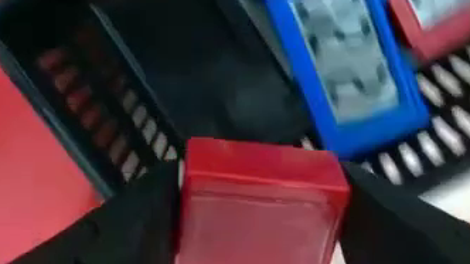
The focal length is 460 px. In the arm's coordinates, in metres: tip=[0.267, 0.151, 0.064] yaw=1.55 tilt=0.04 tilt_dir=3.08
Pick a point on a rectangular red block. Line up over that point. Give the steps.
Rectangular red block: at (259, 242)
Going straight down, the gripper lands at: (257, 179)
Gap right in the picture ≈ -0.002 m
Gap up in the picture ≈ -0.004 m
Picture right, in the arm's axes = (cos(yaw), sin(yaw)) = (cos(1.55), sin(1.55)) = (0.021, 1.000)
Picture up, in the arm's axes = (-sin(yaw), cos(yaw)) = (-1.000, 0.021)
Move = gap right · picture right + gap up · picture up = -0.002 · (0.021, 1.000) + (-0.004) · (-1.000, 0.021) = (0.004, -0.002) m
Target = tip + move = (0.267, 0.151) + (0.004, -0.002) = (0.271, 0.149) m
Length of the move = √(0.004² + (-0.002)²) = 0.004 m
Lined up before moving (within 0.02 m)? 0.004 < 0.02, so yes
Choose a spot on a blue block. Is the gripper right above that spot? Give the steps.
Blue block: at (341, 43)
Going straight down, the gripper lands at: (257, 179)
Gap right in the picture ≈ 0.030 m
Gap up in the picture ≈ 0.023 m
Picture right, in the arm's axes = (cos(yaw), sin(yaw)) = (cos(1.55), sin(1.55)) = (0.021, 1.000)
Picture up, in the arm's axes = (-sin(yaw), cos(yaw)) = (-1.000, 0.021)
Move = gap right · picture right + gap up · picture up = 0.030 · (0.021, 1.000) + 0.023 · (-1.000, 0.021) = (-0.022, 0.030) m
Target = tip + move = (0.267, 0.151) + (-0.022, 0.030) = (0.245, 0.181) m
Length of the move = √((-0.022)² + 0.030²) = 0.037 m
Lined up (within 0.02 m)? 0.037 ≥ 0.02, so no
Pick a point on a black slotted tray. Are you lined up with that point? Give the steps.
Black slotted tray: at (101, 29)
Going straight down, the gripper lands at: (257, 179)
Gap right in the picture ≈ -0.052 m
Gap up in the picture ≈ 0.024 m
Picture right, in the arm's axes = (cos(yaw), sin(yaw)) = (cos(1.55), sin(1.55)) = (0.021, 1.000)
Picture up, in the arm's axes = (-sin(yaw), cos(yaw)) = (-1.000, 0.021)
Move = gap right · picture right + gap up · picture up = -0.052 · (0.021, 1.000) + 0.024 · (-1.000, 0.021) = (-0.025, -0.051) m
Target = tip + move = (0.267, 0.151) + (-0.025, -0.051) = (0.242, 0.100) m
Length of the move = √((-0.025)² + (-0.051)²) = 0.057 m
Lined up (within 0.02 m)? 0.057 ≥ 0.02, so no
